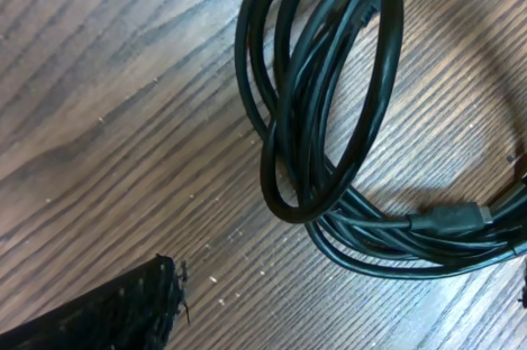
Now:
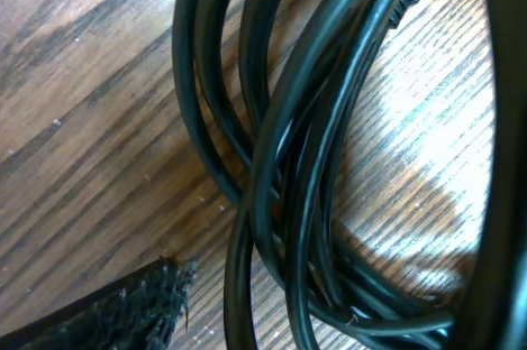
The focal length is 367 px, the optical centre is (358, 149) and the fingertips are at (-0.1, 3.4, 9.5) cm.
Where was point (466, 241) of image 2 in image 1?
[420, 179]
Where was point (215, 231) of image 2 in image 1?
[247, 159]
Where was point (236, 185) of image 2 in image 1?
[264, 124]
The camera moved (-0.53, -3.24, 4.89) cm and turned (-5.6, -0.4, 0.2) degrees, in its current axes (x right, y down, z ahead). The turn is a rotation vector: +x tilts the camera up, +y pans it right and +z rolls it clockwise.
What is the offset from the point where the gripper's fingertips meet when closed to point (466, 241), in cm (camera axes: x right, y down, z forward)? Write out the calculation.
Same point in image 1: (420, 179)
Lens distortion: small
Without the rotation = (420, 179) rotated by (5.6, 0.4, -0.2) degrees = (422, 143)
Parallax in y = 143 − 241 = -98 px
Pixels from centre = 143 − 149 = -6 px
Depth = (focal length × move down − pixels from centre × move ahead) / parallax = (367 × (-3.24) − (-6) × 4.89) / (-98) = (-1189.08 − (-29.34)) / (-98) = -1159.74 / (-98) = 11.8 cm
Right of the camera = (x − centre x) × depth / focal length = (466 − 358) × 11.8 / 367 = 3.5 cm
Down from the camera = (y − centre y) × depth / focal length = (241 − 149) × 11.8 / 367 = 3.0 cm
Offset = (right, down, depth) − fingertips = (3.5, 3.0, 11.8) − (-0.1, 3.4, 9.5) = (3.6, -0.4, 2.3) cm
Between the fingers? no
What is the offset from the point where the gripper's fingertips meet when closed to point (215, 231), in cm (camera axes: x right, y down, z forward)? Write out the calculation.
Same point in image 1: (247, 159)
Lens distortion: small
Without the rotation = (247, 159) rotated by (5.6, 0.4, -0.2) degrees = (250, 123)
Parallax in y = 123 − 231 = -108 px
Pixels from centre = 123 − 149 = -26 px
Depth = (focal length × move down − pixels from centre × move ahead) / parallax = (367 × (-3.24) − (-26) × 4.89) / (-108) = (-1189.08 − (-127.14)) / (-108) = -1061.94 / (-108) = 9.8 cm
Right of the camera = (x − centre x) × depth / focal length = (215 − 358) × 9.8 / 367 = -3.8 cm
Down from the camera = (y − centre y) × depth / focal length = (231 − 149) × 9.8 / 367 = 2.2 cm
Offset = (right, down, depth) − fingertips = (-3.8, 2.2, 9.8) − (-0.1, 3.4, 9.5) = (-3.7, -1.2, 0.3) cm
Between the fingers? maybe
